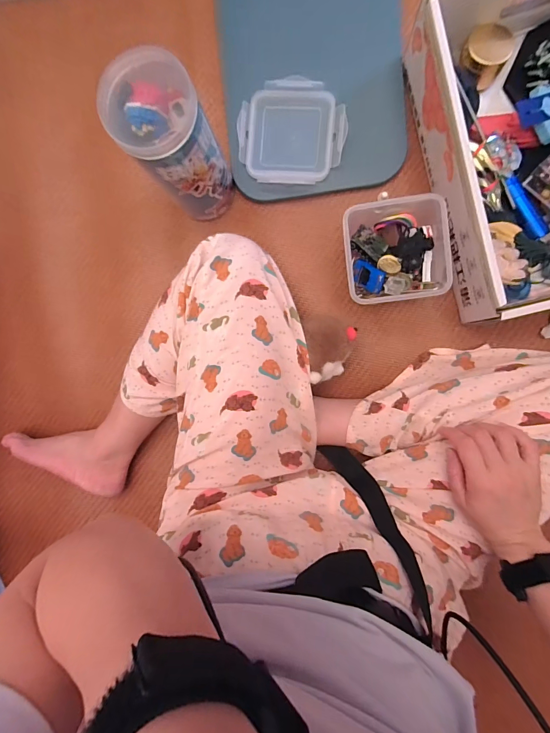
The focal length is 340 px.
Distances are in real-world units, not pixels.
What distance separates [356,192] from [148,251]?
1.091 feet

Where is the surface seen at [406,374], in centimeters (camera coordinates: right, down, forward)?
(19.8, 1.2, 50.5)

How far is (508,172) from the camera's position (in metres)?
0.442

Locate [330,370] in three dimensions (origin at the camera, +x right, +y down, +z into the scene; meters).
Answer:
(0.075, 0.005, 0.457)

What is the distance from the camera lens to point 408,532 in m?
0.395

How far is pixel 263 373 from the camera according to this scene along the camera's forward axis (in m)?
0.404

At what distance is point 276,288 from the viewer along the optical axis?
439 millimetres

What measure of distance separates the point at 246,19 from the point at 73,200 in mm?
413

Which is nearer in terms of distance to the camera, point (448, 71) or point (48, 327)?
point (448, 71)

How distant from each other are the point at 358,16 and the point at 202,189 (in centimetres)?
48.2

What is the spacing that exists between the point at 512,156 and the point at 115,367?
0.647 metres

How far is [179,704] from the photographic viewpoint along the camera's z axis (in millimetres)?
103

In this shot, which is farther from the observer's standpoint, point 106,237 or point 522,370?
point 106,237

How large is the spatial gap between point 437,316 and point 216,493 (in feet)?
1.297

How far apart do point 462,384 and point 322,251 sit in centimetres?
27.3

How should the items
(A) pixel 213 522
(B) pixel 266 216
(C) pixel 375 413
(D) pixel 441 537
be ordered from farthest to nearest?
(B) pixel 266 216 > (C) pixel 375 413 > (D) pixel 441 537 > (A) pixel 213 522

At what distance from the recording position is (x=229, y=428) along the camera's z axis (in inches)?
15.03

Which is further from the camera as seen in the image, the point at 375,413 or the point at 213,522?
the point at 375,413

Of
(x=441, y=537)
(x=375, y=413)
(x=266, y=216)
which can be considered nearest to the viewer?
(x=441, y=537)

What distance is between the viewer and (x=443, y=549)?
0.400m

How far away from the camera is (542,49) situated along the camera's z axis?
43.6 centimetres

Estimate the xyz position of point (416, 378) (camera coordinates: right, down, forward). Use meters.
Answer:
(0.211, 0.018, 0.502)

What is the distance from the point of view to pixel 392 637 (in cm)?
26.4
